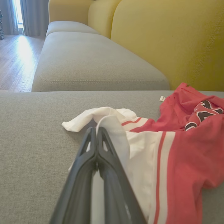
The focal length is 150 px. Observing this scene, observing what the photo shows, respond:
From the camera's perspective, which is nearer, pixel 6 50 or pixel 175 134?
pixel 175 134

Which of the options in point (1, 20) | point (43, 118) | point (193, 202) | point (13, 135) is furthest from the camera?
point (1, 20)

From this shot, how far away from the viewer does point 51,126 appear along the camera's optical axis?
0.239 meters

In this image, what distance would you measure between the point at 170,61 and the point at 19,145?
0.711m

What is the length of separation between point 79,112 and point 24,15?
3.517m

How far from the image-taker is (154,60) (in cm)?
82.8

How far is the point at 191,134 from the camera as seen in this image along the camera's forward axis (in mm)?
177

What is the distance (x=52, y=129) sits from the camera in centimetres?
23.3

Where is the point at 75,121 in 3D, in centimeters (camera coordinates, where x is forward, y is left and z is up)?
(22.6, 5.5, -1.4)

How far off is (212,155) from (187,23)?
0.626 metres

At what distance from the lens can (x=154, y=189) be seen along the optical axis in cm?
14.0

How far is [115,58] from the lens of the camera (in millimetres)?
711

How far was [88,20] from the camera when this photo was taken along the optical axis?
91.55 inches

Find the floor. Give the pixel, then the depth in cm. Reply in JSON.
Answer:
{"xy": [24, 52], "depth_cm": 192.4}

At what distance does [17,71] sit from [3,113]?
4.495ft

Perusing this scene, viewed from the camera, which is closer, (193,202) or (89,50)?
(193,202)

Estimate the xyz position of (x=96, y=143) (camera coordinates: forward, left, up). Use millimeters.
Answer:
(85, 9, -18)

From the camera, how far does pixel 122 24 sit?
1.217m
